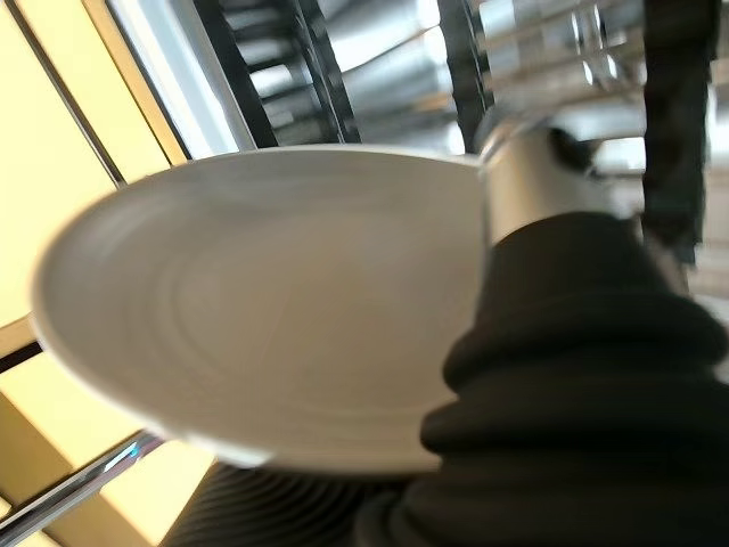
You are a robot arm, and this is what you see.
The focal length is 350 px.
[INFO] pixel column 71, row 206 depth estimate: 0.291 meters
